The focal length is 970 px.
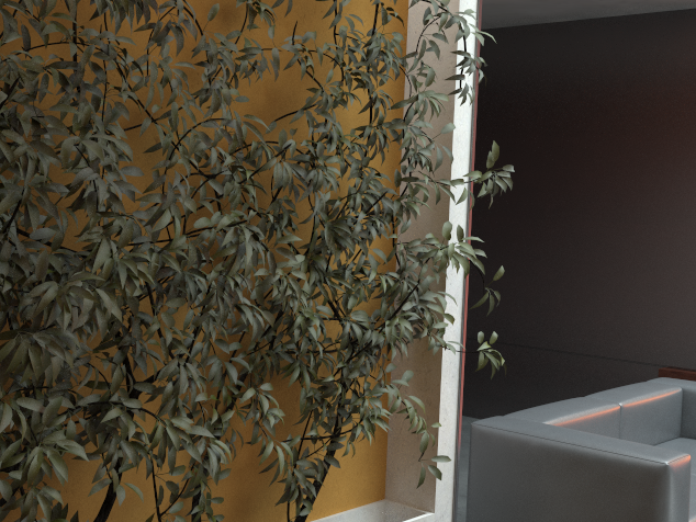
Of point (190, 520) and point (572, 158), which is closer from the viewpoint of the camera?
point (190, 520)

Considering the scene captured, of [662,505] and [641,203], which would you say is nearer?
[662,505]

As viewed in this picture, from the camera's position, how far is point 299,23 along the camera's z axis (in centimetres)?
339

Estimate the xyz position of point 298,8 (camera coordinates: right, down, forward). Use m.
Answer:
(-0.17, -0.88, 3.38)

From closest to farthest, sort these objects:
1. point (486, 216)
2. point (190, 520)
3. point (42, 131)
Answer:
point (42, 131)
point (190, 520)
point (486, 216)

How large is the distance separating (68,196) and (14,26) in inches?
17.8

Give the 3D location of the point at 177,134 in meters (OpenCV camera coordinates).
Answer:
(-0.49, -0.37, 2.85)

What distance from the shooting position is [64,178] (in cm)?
277

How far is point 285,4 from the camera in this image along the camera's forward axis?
3.34m

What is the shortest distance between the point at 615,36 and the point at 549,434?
366 cm

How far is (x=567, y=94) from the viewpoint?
6.92 m

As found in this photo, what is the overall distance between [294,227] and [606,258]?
4.04m

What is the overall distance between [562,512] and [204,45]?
235 cm

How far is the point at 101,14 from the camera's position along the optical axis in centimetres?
266

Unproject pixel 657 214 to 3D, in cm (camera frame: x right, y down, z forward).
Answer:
(209, -31, 646)

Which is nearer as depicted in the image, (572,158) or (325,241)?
(325,241)

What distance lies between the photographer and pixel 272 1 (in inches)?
130

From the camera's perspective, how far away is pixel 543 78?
23.1 feet

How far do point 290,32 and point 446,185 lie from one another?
0.77m

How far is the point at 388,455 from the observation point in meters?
3.91

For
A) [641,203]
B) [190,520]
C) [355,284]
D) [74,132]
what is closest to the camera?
[74,132]

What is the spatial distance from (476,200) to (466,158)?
3.74 meters

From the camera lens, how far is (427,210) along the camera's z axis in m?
3.77
